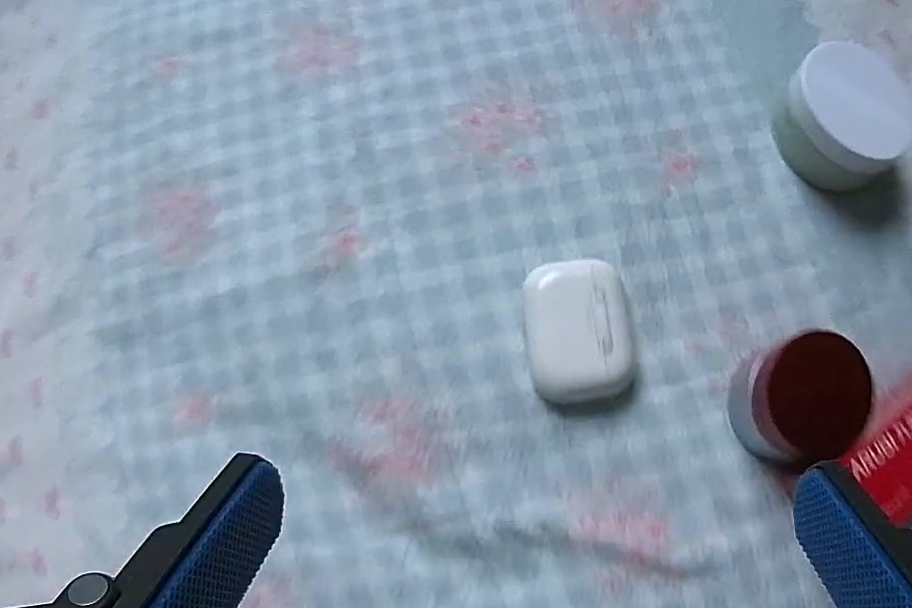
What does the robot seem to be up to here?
Probably reaching to pick up an object
Would you say the white earbud case @ (580, 330) is wider than 3cm?
yes
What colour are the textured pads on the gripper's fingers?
Blue
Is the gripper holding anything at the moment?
No, its jaws are wide open with nothing gripped between them.
